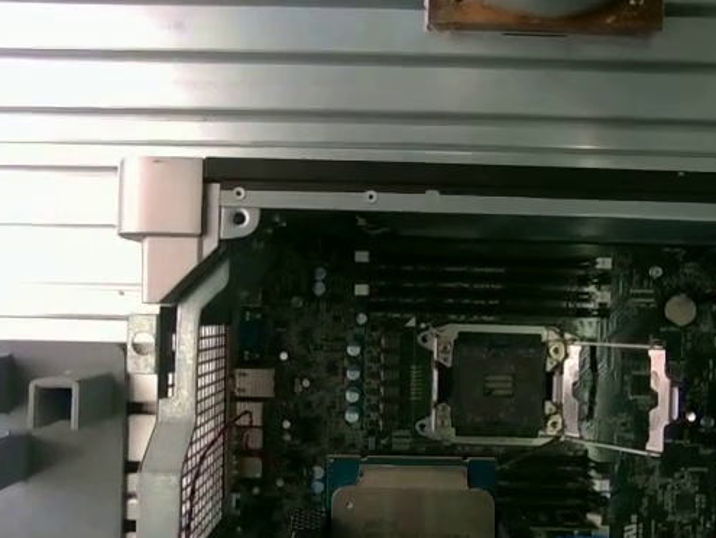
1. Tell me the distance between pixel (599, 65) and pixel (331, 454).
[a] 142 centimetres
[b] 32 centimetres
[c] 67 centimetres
[b] 32 centimetres
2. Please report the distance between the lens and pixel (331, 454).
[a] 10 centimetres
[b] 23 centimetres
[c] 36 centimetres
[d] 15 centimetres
[c] 36 centimetres
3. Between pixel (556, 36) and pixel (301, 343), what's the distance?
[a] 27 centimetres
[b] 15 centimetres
[a] 27 centimetres
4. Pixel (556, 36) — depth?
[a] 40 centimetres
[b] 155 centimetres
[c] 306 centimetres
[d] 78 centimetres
[a] 40 centimetres
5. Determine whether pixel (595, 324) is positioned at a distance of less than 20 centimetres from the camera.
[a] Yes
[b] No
[b] No
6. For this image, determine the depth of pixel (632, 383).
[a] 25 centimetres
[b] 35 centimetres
[b] 35 centimetres
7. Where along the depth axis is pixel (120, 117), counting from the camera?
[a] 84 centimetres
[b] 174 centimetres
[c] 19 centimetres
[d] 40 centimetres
[d] 40 centimetres
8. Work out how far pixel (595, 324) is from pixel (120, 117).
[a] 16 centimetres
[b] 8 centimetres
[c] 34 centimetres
[c] 34 centimetres
